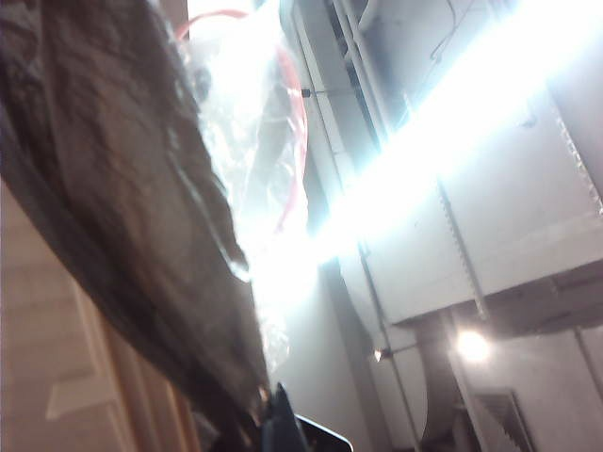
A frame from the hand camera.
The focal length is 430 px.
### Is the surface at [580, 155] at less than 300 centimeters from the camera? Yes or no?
yes

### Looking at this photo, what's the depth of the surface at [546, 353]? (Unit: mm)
2922

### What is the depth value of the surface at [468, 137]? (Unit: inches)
103.3

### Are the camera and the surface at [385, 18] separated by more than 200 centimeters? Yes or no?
yes

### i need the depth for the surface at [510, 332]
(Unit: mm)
3223

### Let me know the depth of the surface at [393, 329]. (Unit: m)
4.369

